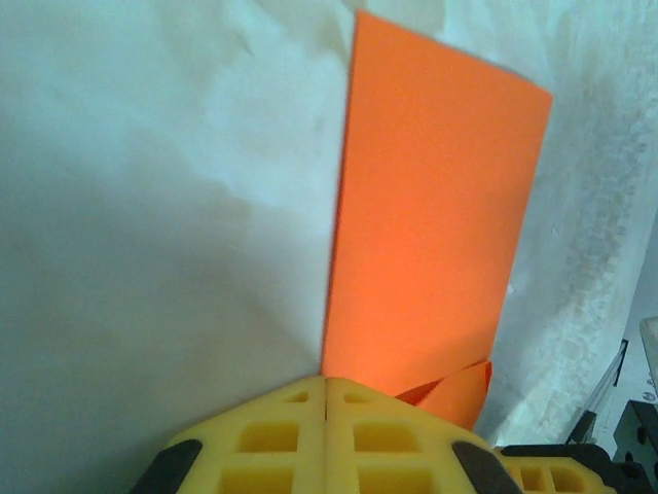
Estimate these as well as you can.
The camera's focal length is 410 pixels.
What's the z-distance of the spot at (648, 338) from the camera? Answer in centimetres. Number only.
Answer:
13.2
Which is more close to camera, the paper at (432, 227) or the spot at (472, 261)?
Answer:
paper at (432, 227)
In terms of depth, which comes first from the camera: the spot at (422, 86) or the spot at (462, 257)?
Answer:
spot at (422, 86)
